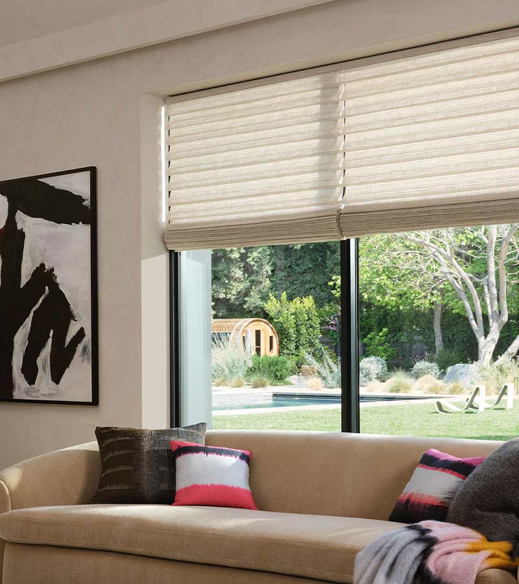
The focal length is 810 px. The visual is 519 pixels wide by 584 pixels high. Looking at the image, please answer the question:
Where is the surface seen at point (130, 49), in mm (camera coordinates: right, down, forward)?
(-721, -1356, 4527)

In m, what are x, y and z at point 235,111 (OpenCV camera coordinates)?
(-0.13, -0.99, 4.43)

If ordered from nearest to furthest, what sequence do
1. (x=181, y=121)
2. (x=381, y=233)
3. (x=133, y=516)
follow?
1. (x=133, y=516)
2. (x=381, y=233)
3. (x=181, y=121)

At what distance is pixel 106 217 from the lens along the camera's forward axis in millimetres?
4637

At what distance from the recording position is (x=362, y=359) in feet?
13.3

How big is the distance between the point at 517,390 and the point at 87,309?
241 centimetres

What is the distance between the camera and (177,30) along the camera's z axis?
429cm

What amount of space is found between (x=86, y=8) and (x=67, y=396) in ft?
7.15

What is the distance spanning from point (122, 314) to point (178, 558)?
1.77 m

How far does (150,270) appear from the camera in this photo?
456 cm

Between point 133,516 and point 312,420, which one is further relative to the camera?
point 312,420

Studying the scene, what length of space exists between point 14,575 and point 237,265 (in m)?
1.98

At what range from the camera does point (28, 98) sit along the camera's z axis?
4965 millimetres

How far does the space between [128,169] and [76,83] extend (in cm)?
67

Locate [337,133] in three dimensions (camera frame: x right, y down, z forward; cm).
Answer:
(39, -80, 407)

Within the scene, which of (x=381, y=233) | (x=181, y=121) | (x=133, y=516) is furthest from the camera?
(x=181, y=121)

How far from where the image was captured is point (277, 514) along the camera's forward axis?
3359 mm

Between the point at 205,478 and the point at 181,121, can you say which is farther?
the point at 181,121

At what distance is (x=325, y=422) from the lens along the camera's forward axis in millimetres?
4156

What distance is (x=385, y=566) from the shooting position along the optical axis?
100.0 inches

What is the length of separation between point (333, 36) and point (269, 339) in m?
1.61

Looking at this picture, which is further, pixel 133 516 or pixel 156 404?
pixel 156 404

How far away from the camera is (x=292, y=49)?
13.3 feet
